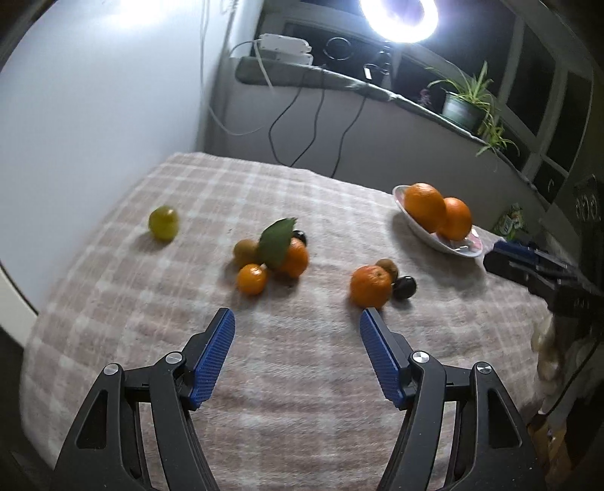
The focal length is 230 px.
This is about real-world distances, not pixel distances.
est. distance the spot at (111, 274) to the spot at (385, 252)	29.9 centimeters
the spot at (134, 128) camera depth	23.7 centimeters
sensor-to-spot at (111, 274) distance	15.9 centimeters
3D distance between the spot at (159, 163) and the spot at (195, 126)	18.0 centimeters
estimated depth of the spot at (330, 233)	27.3 centimeters
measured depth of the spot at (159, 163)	34.3 centimeters
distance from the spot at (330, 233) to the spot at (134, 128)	31.5 centimeters
